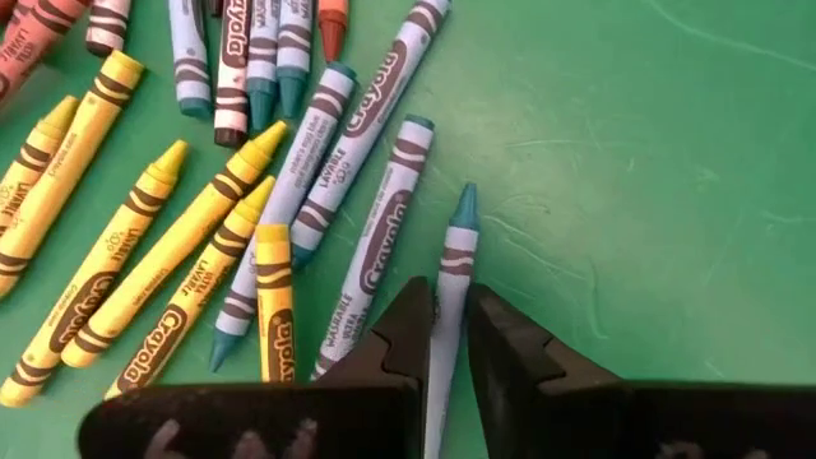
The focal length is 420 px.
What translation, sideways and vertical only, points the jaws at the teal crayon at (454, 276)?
1 mm right and 9 mm up
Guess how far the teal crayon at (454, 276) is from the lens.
Approx. 104 mm
